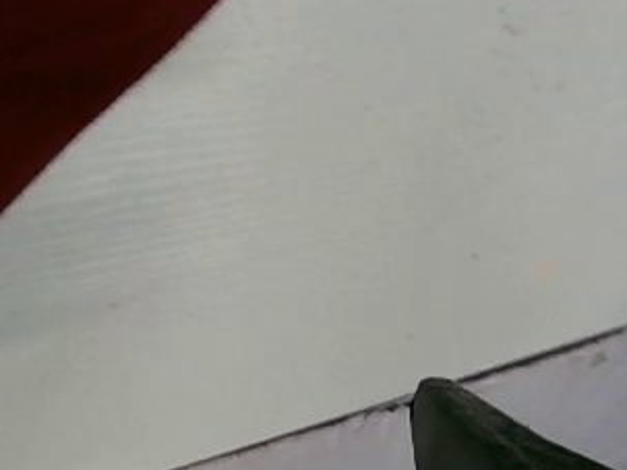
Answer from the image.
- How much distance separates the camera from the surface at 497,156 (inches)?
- 10.6 in
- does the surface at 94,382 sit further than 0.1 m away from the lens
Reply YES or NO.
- YES
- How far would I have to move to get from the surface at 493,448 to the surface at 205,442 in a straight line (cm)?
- 19.7 cm
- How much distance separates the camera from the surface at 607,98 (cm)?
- 28.0 cm
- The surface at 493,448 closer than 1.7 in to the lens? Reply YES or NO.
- NO
